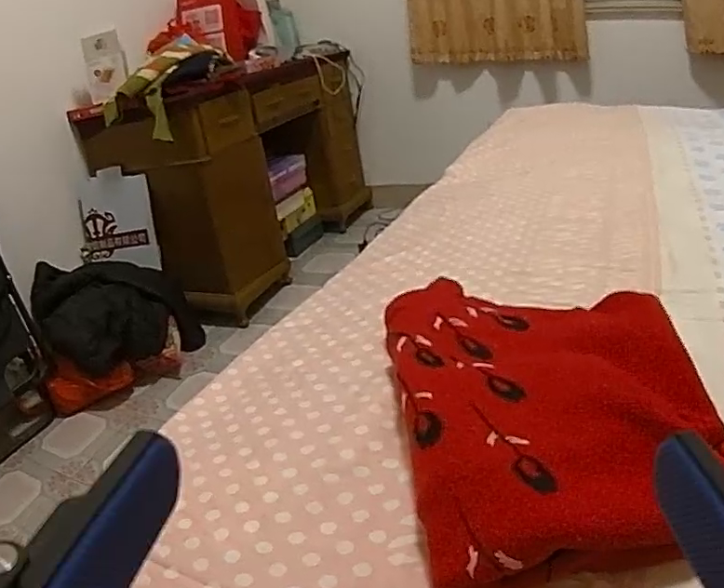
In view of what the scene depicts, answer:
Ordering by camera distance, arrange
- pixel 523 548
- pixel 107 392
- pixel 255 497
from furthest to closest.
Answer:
pixel 107 392, pixel 255 497, pixel 523 548

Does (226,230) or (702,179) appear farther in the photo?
(226,230)

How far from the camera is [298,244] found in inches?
90.08

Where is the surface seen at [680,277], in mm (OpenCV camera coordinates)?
(321, -15, 512)

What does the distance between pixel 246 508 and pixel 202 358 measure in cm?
143.9

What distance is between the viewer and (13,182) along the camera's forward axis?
157.7 cm

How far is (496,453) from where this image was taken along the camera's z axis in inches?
11.89

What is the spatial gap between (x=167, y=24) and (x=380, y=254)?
1968 millimetres

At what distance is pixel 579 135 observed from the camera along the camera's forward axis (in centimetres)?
111.9

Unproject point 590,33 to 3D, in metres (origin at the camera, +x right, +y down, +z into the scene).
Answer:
(0.936, -1.090, 2.056)

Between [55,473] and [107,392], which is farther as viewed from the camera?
[107,392]

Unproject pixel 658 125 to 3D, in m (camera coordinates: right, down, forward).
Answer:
(0.669, -0.384, 1.129)

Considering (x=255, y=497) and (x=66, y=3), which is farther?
(x=66, y=3)

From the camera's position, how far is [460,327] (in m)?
0.449

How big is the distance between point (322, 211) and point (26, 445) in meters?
1.536

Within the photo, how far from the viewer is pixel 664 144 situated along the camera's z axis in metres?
0.970

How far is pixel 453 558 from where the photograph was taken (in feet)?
0.816

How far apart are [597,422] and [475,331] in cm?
14.5

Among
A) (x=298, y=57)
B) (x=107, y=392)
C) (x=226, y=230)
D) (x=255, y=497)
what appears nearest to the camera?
(x=255, y=497)

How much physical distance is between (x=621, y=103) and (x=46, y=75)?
7.351 feet

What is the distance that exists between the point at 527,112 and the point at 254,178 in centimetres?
93.0

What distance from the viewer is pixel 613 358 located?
0.391 meters

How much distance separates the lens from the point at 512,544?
23.8cm
